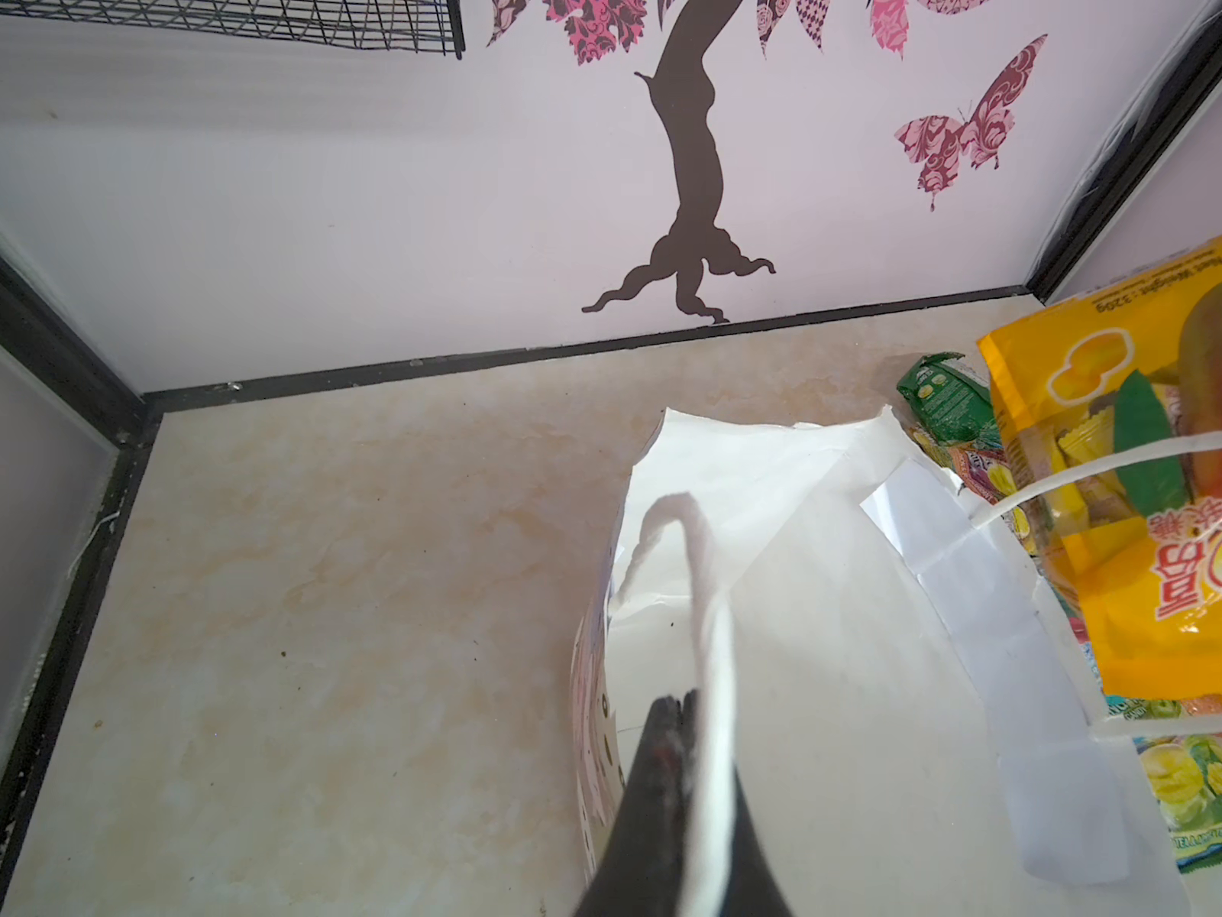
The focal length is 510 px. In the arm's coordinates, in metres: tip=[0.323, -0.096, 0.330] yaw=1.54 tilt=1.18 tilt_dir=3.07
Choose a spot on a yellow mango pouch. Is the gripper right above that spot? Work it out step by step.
Yellow mango pouch: at (1221, 562)
Going straight down, the gripper lands at: (623, 859)
Gap right in the picture ≈ 0.209 m
Gap up in the picture ≈ 0.068 m
Picture right, in the arm's axes = (cos(yaw), sin(yaw)) = (cos(1.54), sin(1.54)) = (0.031, 1.000)
Picture up, in the arm's axes = (-sin(yaw), cos(yaw)) = (-1.000, 0.031)
Move = gap right · picture right + gap up · picture up = 0.209 · (0.031, 1.000) + 0.068 · (-1.000, 0.031) = (-0.062, 0.211) m
New position = tip + move = (0.323, -0.096) + (-0.062, 0.211) = (0.261, 0.115) m
Distance to move = √((-0.062)² + 0.211²) = 0.220 m
Lined up (within 0.02 m)? 0.220 ≥ 0.02, so no
